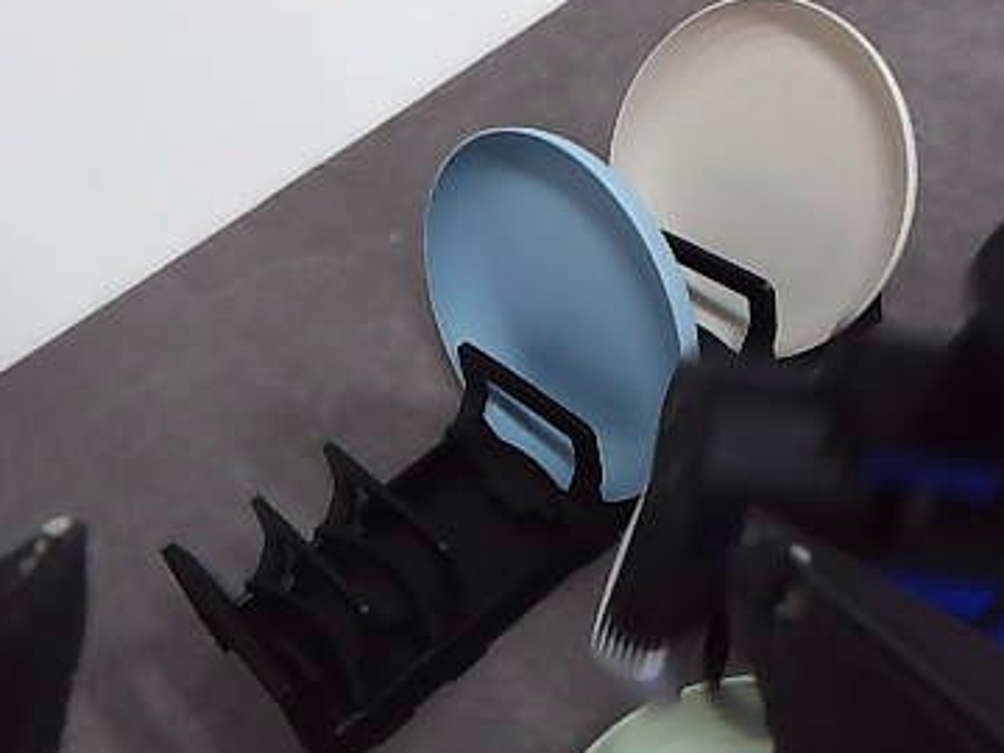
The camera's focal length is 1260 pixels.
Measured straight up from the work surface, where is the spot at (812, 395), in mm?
281 mm.
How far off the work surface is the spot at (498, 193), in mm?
139 mm.
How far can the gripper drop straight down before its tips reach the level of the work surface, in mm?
435 mm.
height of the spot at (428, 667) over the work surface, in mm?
18 mm.
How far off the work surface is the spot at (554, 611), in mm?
0 mm.
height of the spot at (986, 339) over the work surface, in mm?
294 mm.
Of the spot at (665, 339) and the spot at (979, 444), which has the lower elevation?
The spot at (665, 339).
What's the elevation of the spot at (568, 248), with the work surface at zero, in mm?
119 mm.
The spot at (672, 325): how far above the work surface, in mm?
126 mm.
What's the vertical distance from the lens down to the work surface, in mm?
538 mm.
